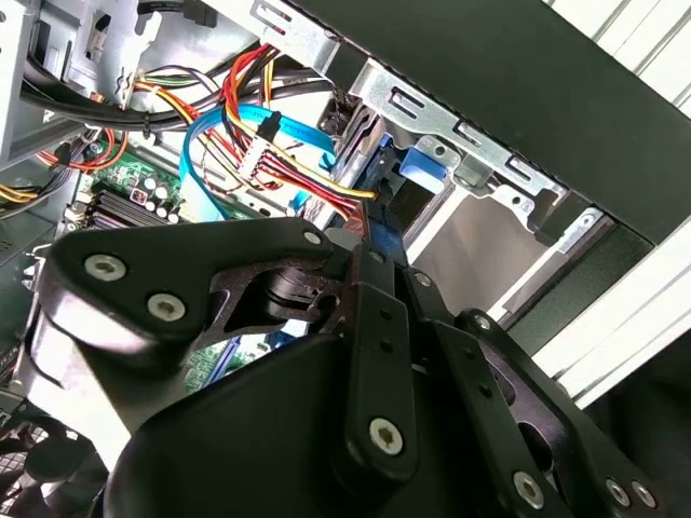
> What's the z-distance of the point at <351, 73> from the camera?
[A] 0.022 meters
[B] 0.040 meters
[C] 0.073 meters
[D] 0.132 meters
D
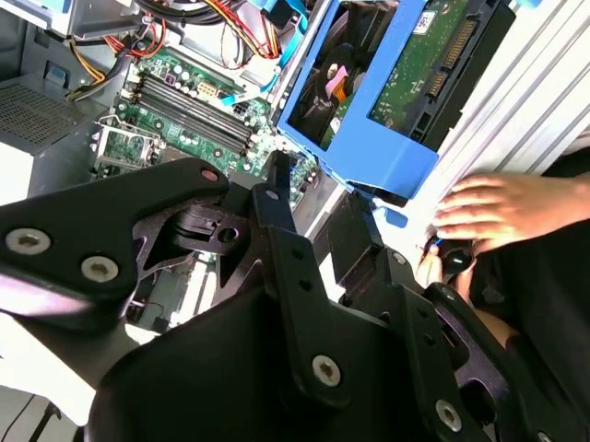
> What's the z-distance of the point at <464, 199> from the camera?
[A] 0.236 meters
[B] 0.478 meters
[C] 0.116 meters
B
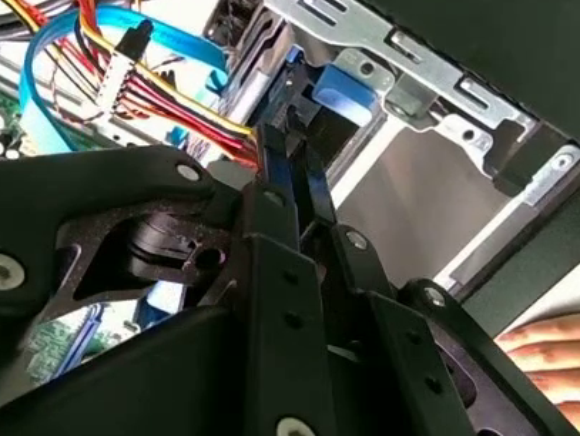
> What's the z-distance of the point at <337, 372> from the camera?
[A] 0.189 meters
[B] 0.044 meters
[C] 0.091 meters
C
